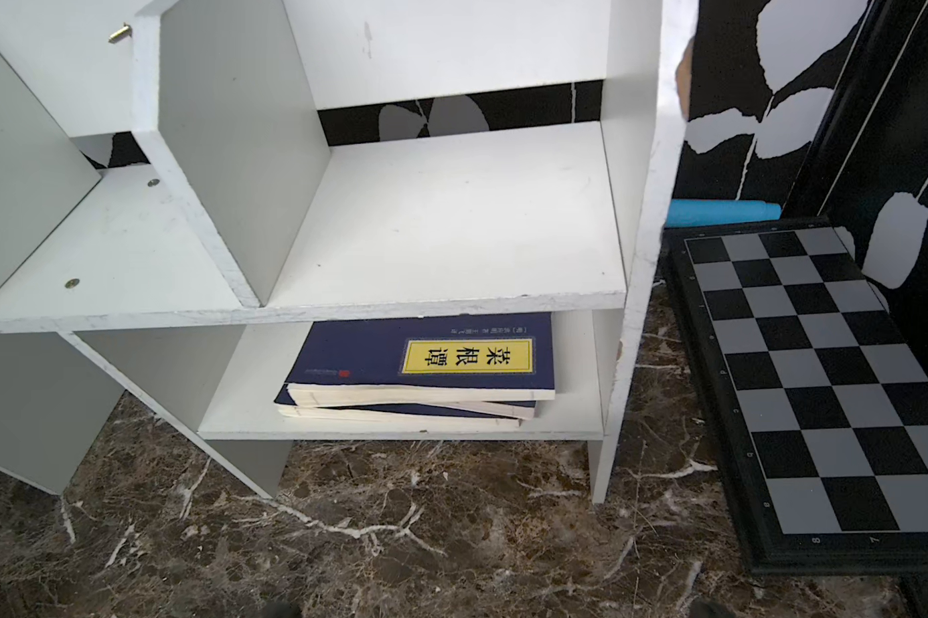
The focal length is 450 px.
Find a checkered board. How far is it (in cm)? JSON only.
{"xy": [866, 490], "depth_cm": 34.4}
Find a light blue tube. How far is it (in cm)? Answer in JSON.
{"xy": [691, 211], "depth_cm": 58.8}
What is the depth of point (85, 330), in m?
0.272
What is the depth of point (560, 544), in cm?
38.6
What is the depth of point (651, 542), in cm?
37.9
